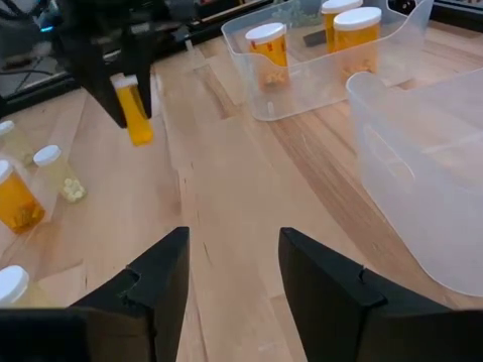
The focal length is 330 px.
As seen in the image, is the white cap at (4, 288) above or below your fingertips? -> below
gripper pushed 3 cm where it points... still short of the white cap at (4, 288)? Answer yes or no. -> yes
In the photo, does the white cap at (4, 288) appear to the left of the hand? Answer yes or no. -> yes
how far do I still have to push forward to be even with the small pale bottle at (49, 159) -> approx. 21.2 cm
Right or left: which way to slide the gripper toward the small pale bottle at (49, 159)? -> left
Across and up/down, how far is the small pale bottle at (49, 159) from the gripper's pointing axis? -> 16.6 cm left and 3.5 cm down
